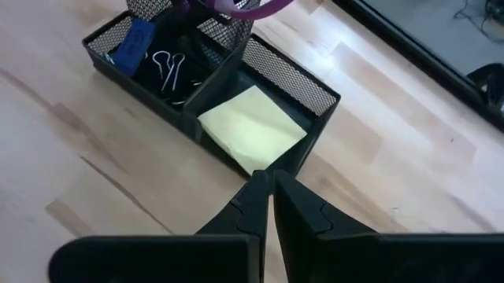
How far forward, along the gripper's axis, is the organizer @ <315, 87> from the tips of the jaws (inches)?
Roughly 6.4 in ahead of the tips.

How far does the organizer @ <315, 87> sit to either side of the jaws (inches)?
Should be 2.1 in to the right.

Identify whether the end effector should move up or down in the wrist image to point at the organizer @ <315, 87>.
Up, toward the organizer @ <315, 87>.

